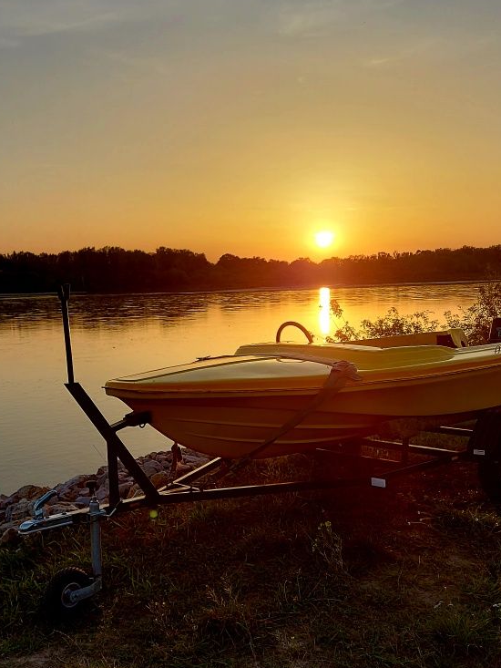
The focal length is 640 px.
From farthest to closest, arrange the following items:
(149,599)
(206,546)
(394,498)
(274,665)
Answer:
(394,498), (206,546), (149,599), (274,665)

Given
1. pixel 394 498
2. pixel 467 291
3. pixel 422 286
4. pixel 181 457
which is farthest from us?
pixel 422 286

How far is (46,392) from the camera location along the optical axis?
50.4ft

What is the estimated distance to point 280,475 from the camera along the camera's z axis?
234 inches

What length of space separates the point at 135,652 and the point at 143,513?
1.98m

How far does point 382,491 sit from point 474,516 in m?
0.92

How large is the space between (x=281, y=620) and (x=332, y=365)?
5.17 ft

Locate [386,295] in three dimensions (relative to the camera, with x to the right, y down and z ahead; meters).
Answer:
(9.88, -2.70, 47.14)

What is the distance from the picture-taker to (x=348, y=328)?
12660 millimetres

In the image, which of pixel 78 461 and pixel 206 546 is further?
pixel 78 461

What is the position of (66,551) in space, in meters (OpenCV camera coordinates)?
(-1.32, 1.57, 4.50)

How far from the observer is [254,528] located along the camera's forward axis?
4747 mm

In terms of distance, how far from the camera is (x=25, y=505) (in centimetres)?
668

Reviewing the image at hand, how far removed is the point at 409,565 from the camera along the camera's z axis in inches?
164

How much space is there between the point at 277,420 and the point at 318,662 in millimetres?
1555

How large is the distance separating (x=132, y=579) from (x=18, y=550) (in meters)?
1.13

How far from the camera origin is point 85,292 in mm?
62270

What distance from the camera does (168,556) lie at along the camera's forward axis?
4342 millimetres

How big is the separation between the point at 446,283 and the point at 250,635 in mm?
70723

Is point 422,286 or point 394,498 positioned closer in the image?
point 394,498

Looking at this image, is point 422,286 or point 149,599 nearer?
point 149,599

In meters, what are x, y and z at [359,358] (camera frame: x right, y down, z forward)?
(0.77, 0.18, 4.59)

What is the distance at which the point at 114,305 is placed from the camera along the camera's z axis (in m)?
46.9
